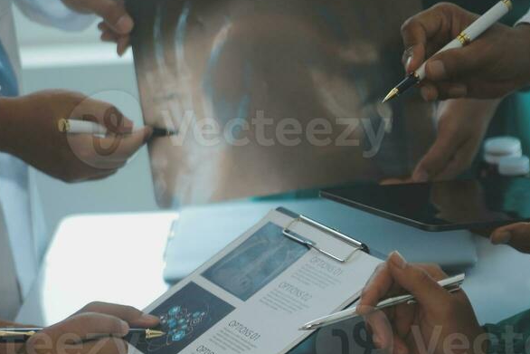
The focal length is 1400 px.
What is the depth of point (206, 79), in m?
1.680
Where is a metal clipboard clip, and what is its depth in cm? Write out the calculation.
Location: (326, 231)
Opposite edges: (286, 225), (368, 252)
Size in the image = √((368 - 286)² + (252 - 225)²) = 86 px
Actual size ≈ 8.8 cm
Distance from the camera = focal length × actual size / size in the image = 1400 × 8.8 / 86 = 143.3 cm
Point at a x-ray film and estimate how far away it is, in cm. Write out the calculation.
Location: (276, 71)
Opposite edges: (143, 101), (401, 42)
Size in the image = √((401 - 143)² + (101 - 42)²) = 265 px
Actual size ≈ 31.5 cm
Distance from the camera = focal length × actual size / size in the image = 1400 × 31.5 / 265 = 166.4 cm
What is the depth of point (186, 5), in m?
1.652
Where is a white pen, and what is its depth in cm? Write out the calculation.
Location: (381, 305)
Opposite edges: (301, 329), (464, 278)
Size in the image = √((464 - 301)² + (329 - 278)²) = 171 px
Actual size ≈ 16.0 cm
Distance from the camera = focal length × actual size / size in the image = 1400 × 16.0 / 171 = 131.0 cm
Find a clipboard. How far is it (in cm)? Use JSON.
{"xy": [222, 334], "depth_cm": 137.3}
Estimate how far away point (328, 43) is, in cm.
165.4
